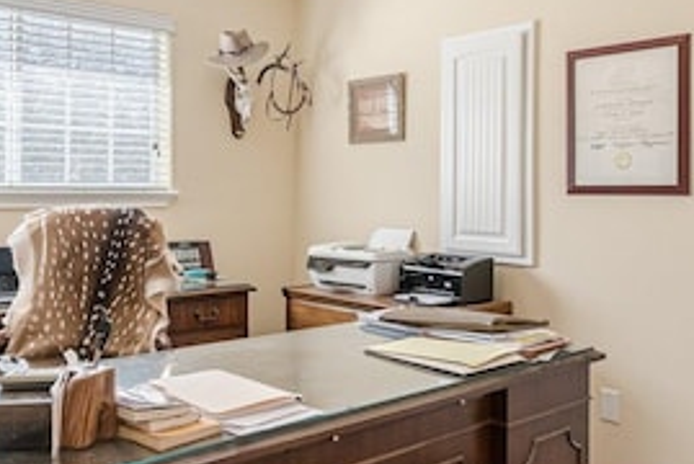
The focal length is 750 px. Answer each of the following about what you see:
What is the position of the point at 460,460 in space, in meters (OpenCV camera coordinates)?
(0.28, 0.57, 1.97)

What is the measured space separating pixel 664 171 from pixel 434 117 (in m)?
1.20

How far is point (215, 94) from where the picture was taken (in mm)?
4235

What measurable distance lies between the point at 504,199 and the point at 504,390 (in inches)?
64.3

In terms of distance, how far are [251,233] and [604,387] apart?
2.15m

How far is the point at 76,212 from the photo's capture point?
7.96 feet

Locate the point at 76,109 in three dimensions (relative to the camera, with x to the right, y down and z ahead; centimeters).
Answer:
(-138, -63, 370)

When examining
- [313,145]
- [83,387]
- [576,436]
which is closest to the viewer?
[83,387]

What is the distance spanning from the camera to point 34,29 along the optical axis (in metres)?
3.52

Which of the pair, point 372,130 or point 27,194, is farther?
point 372,130

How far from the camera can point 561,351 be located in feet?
7.27

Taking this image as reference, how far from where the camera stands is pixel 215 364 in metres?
1.96

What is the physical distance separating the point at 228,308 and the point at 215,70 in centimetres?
138

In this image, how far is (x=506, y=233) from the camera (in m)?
3.53

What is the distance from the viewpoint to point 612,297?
10.5ft

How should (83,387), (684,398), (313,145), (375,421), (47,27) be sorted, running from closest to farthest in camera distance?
(83,387)
(375,421)
(684,398)
(47,27)
(313,145)

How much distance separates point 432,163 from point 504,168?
475 mm

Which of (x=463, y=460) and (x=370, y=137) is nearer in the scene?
(x=463, y=460)

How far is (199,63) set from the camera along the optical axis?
416 centimetres

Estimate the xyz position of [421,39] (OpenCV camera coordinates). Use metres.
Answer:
(0.38, -1.01, 3.88)

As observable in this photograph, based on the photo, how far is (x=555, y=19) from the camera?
3.32 meters

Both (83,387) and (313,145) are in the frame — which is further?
(313,145)

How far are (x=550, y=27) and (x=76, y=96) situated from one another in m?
2.32
